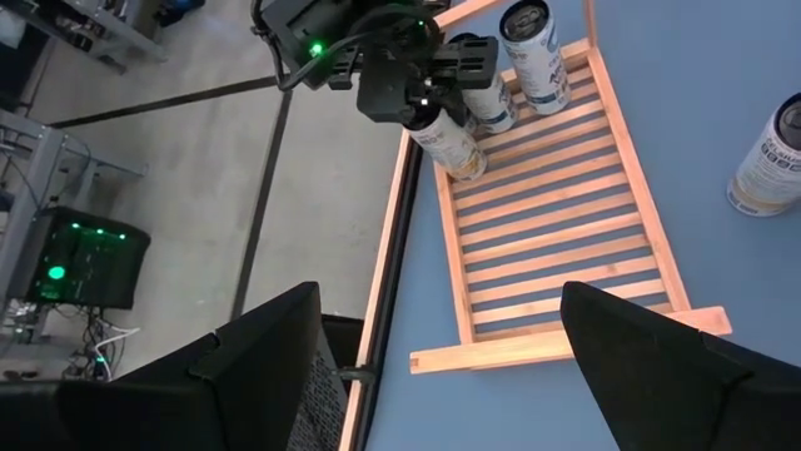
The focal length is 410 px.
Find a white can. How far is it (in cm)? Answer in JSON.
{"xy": [441, 137], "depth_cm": 48.9}
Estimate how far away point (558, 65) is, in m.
0.48
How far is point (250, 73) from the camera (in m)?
2.50
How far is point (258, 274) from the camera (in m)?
1.97
